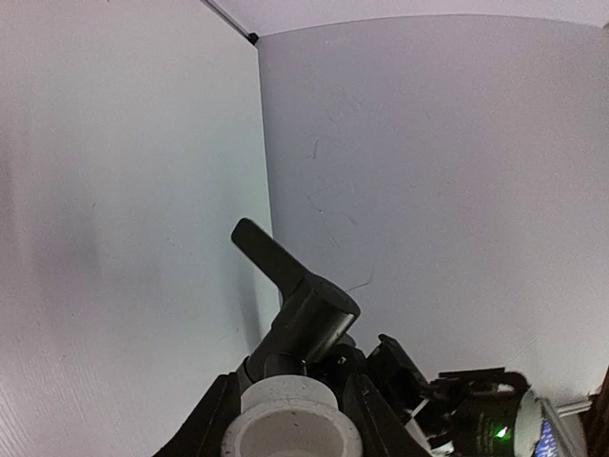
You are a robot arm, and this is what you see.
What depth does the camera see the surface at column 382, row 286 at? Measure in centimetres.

~72.0 cm

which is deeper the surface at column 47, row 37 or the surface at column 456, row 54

the surface at column 456, row 54

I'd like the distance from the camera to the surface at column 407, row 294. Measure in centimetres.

~70.8 cm

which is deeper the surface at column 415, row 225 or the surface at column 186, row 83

the surface at column 415, row 225

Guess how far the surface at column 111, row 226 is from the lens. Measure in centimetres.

~28.6 cm

